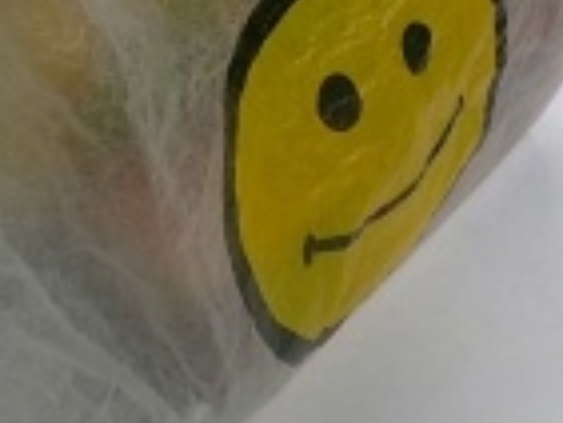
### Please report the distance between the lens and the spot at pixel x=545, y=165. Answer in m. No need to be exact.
The camera is 0.31 meters from the spot at pixel x=545, y=165.

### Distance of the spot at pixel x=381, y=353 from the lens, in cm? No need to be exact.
23 centimeters or so.

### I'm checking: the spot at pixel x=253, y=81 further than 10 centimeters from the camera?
yes

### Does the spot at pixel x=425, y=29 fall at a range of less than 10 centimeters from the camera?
no

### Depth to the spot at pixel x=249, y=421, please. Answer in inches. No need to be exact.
Around 8 inches.

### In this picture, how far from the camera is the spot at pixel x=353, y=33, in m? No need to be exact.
Looks like 0.18 meters.

